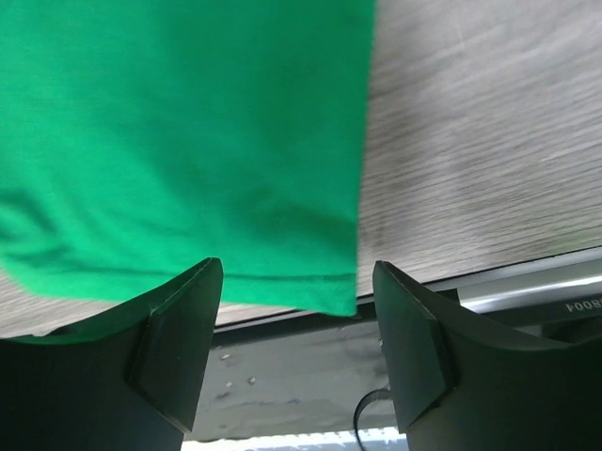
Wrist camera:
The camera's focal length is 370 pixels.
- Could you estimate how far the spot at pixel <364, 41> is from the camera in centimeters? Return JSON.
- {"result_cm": 10.6}
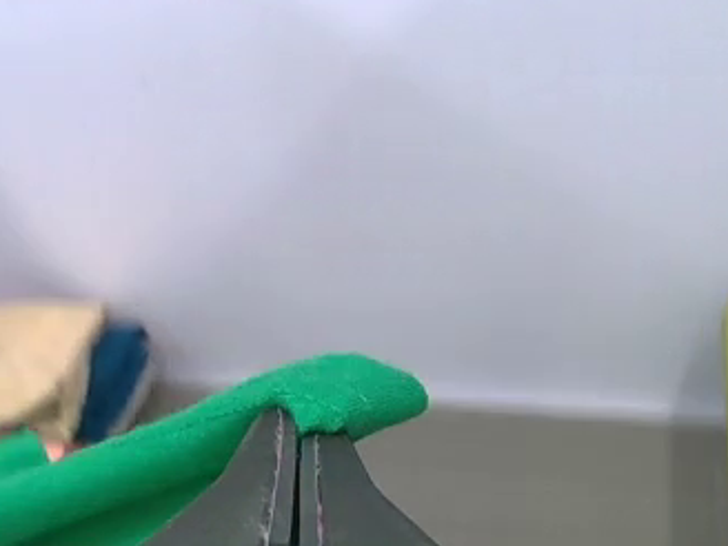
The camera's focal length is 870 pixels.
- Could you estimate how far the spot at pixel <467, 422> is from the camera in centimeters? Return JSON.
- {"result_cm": 90.6}
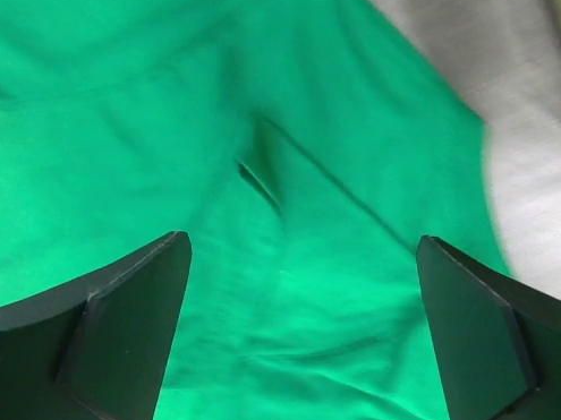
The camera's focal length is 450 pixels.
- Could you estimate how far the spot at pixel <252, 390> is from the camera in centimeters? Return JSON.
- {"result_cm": 28.9}
